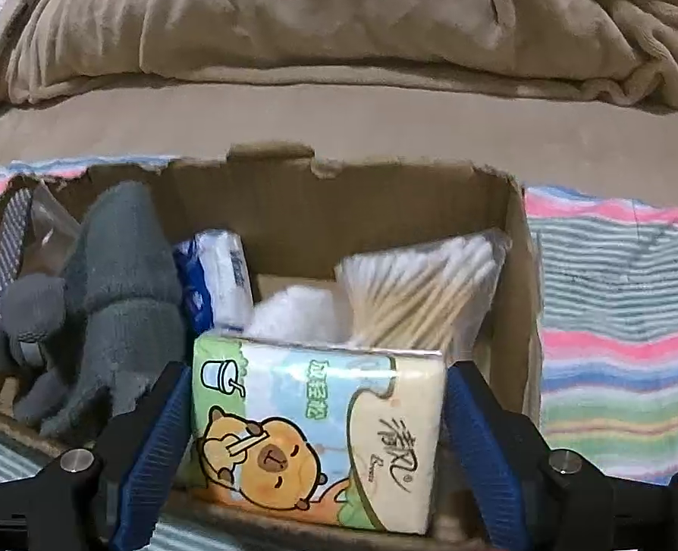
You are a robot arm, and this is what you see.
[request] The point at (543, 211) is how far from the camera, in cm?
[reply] approximately 22.0cm
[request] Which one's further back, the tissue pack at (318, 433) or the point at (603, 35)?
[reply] the point at (603, 35)
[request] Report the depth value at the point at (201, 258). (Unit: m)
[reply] approximately 0.196m
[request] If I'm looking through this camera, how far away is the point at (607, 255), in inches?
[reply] approximately 8.0in
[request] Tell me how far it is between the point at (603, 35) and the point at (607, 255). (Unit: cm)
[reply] approximately 19.2cm
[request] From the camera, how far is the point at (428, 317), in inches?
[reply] approximately 5.8in
